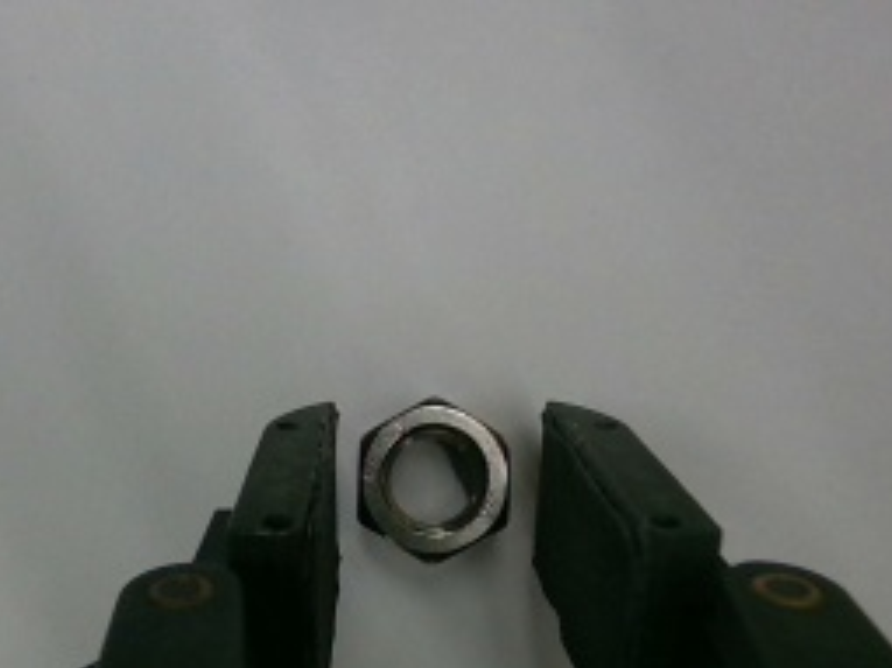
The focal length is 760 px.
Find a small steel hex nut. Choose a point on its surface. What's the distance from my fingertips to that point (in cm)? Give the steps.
Where the fingertips would meet: at (436, 463), depth ~ 11.2 cm
Small steel hex nut: at (435, 424), depth ~ 11.0 cm
Ahead = object depth - fingertip depth = 11.0 - 11.2 = -0.2 cm
Right of the fingertips ~ 0.0 cm
Down from the fingertips ~ -0.6 cm
Distance = sqrt(ahead**2 + right**2 + down**2) = sqrt((-0.2)**2 + 0.0**2 + (-0.6)**2) = 0.6 cm
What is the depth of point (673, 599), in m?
0.07
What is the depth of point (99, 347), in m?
0.12
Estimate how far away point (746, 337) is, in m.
0.12
